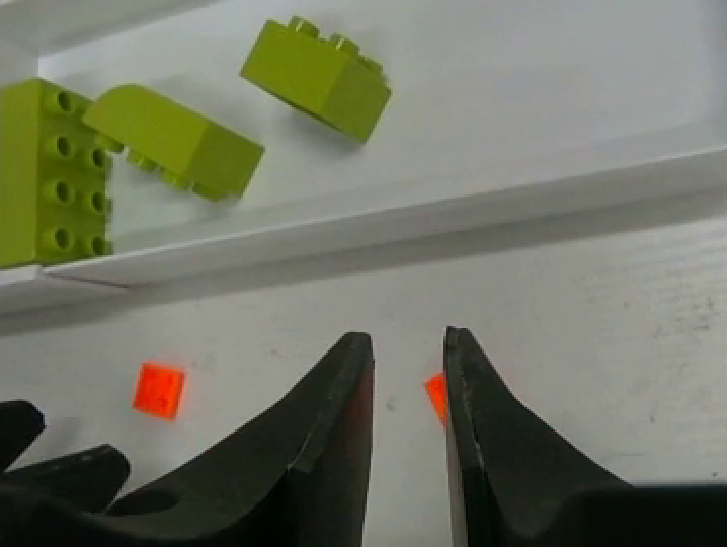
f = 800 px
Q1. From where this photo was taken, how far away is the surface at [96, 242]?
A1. 0.289 metres

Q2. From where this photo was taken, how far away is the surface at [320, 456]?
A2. 0.088 metres

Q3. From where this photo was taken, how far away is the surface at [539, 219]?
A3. 0.228 metres

